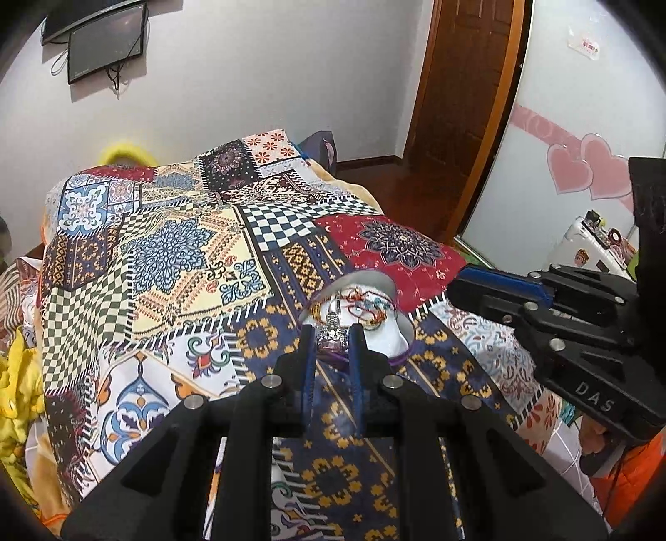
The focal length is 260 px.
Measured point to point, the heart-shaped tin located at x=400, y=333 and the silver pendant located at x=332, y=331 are 5.8 cm apart.
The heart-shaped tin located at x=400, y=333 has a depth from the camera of 20.9 cm.
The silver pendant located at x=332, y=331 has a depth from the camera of 21.2 cm.
